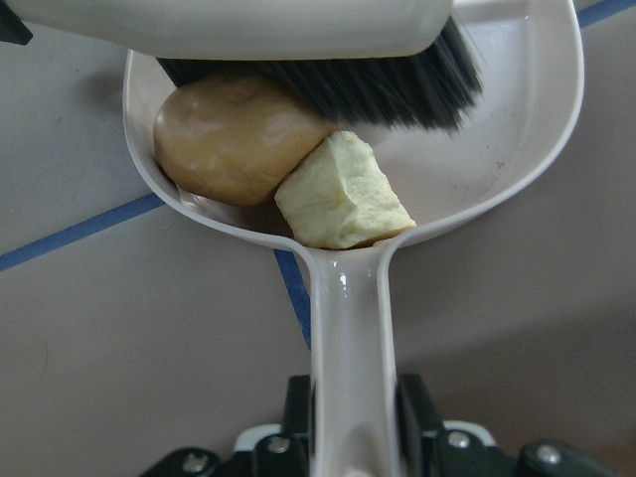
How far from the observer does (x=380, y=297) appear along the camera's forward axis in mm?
174

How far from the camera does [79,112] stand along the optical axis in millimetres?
296

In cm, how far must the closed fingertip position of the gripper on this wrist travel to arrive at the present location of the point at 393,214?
8.9

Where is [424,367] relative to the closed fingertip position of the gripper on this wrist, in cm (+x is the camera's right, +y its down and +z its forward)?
(4.2, 0.8, 7.6)

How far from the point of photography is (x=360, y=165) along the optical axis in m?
0.215

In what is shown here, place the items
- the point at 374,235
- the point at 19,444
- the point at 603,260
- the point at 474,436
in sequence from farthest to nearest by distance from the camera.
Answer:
the point at 19,444 > the point at 603,260 > the point at 374,235 > the point at 474,436

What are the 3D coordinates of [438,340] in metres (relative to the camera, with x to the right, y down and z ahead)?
(0.061, 0.052, 0.238)

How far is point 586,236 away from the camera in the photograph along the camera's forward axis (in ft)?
0.774

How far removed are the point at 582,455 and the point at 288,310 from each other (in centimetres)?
16.7

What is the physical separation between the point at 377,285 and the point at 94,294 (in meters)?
0.182

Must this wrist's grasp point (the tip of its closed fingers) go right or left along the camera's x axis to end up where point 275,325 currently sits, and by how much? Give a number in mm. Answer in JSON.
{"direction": "left", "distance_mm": 36}

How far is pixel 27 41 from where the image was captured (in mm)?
237

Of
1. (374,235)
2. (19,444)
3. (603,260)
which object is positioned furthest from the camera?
(19,444)

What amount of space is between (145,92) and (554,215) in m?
0.226

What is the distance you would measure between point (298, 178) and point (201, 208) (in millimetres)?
55

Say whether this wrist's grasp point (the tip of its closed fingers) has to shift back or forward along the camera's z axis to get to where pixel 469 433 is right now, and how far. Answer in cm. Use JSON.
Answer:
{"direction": "back", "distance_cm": 4.5}

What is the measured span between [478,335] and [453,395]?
32mm

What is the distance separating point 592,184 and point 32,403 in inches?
13.12

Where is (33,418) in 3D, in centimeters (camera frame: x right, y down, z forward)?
(-16.5, 10.4, 26.4)

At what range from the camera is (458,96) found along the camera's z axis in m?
0.209

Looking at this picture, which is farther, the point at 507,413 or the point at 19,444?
the point at 19,444

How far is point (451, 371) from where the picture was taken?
0.234 metres

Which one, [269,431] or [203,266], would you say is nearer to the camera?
[269,431]

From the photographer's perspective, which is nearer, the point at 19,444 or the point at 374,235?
the point at 374,235

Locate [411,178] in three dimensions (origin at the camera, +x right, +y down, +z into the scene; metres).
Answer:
(0.052, -0.034, 0.261)

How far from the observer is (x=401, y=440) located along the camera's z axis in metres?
0.141

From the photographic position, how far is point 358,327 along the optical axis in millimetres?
171
